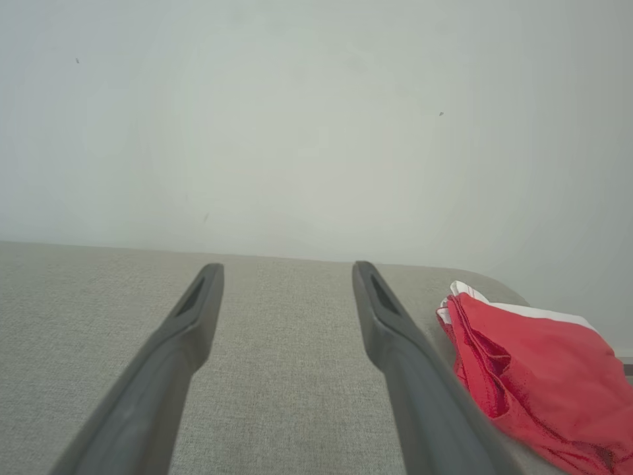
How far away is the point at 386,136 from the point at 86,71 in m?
0.486

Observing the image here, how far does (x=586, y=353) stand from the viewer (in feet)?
0.916

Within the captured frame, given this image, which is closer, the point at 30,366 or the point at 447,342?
the point at 30,366

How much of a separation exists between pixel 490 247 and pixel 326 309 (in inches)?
16.58

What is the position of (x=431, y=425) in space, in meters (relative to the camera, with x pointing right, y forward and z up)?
(0.022, 0.060, -0.036)

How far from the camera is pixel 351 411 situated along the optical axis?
226 millimetres

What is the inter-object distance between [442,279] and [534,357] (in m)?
0.210

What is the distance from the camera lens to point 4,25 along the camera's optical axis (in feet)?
1.530

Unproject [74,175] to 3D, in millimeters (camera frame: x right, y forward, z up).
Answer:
(-429, 548, 112)

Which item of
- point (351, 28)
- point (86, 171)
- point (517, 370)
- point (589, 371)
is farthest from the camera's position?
point (86, 171)

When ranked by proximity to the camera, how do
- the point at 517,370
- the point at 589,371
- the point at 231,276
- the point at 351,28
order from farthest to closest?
the point at 351,28, the point at 231,276, the point at 589,371, the point at 517,370

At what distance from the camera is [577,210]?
0.588 meters

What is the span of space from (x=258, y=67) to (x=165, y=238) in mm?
340

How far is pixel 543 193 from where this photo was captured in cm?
57.8

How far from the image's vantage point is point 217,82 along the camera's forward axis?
1.667ft

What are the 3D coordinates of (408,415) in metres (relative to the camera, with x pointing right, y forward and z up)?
(0.020, 0.067, -0.038)

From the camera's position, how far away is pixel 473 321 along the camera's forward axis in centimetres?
27.2

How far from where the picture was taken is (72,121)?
0.518 metres

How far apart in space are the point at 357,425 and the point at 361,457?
22 millimetres

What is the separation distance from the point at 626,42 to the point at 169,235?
0.798m

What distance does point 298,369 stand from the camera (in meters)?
0.257

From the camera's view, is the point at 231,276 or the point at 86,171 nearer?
the point at 231,276

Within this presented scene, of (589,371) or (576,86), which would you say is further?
(576,86)
